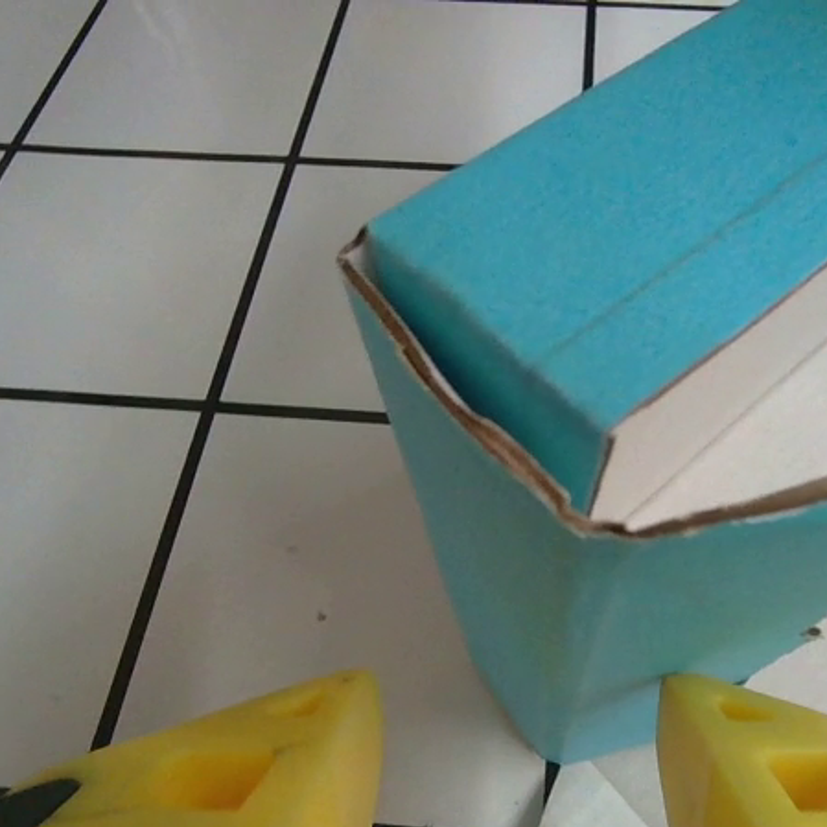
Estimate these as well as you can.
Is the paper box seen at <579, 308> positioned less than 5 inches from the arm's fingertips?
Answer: yes
